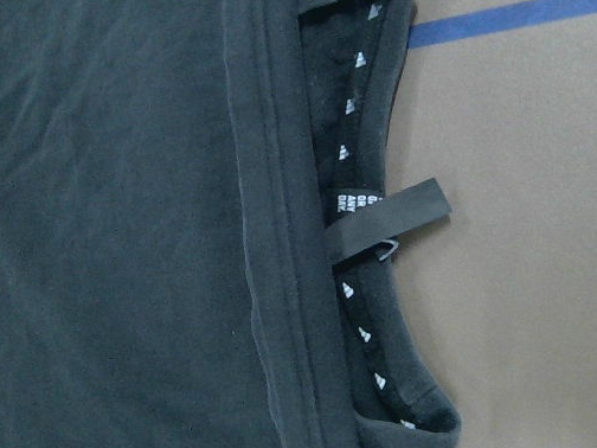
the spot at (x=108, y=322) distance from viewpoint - 279 mm
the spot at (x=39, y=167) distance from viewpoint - 315 mm
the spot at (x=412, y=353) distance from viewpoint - 208 mm
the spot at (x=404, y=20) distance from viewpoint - 225 mm
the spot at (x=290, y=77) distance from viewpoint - 239 mm
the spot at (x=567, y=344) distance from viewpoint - 191 mm
